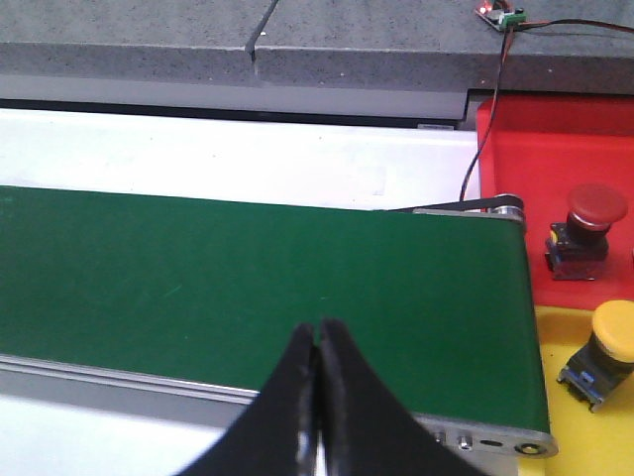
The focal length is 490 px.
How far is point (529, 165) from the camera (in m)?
0.484
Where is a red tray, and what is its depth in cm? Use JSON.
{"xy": [551, 144], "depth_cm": 50.1}
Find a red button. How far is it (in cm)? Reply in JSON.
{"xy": [597, 203], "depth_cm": 34.5}
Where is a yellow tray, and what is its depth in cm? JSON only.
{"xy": [595, 446], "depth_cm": 31.1}
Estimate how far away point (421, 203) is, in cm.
46.7
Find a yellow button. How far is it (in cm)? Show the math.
Position in the image: (612, 319)
Opposite edges: (613, 300), (613, 357)
Size in the image = 357 - 300 = 57 px
Real size ≈ 3.4 cm
Depth = focal length × real size / size in the image = 490 × 3.4 / 57 = 29.2 cm
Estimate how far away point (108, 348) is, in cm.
31.1
